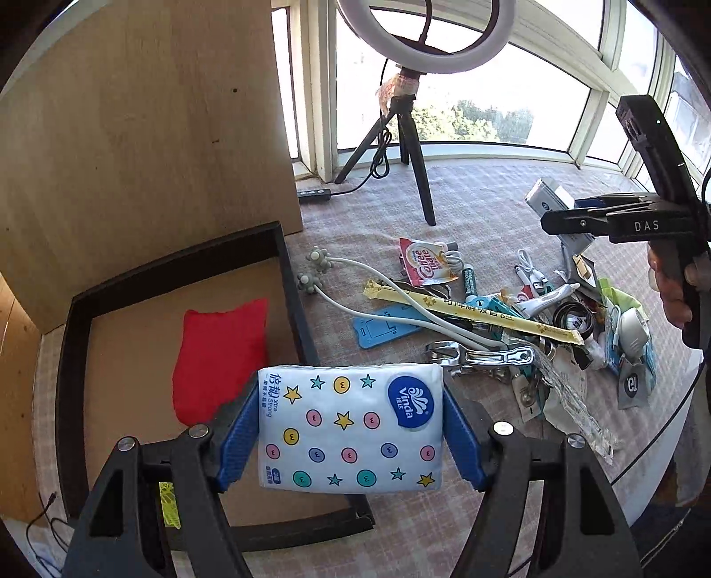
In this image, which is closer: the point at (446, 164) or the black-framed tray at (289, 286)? The black-framed tray at (289, 286)
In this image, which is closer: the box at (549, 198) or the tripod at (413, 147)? The box
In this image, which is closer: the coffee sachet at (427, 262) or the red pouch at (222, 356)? The red pouch
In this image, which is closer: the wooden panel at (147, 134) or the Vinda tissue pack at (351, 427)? The Vinda tissue pack
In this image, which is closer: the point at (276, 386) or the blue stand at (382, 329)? The point at (276, 386)
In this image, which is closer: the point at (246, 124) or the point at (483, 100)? The point at (246, 124)
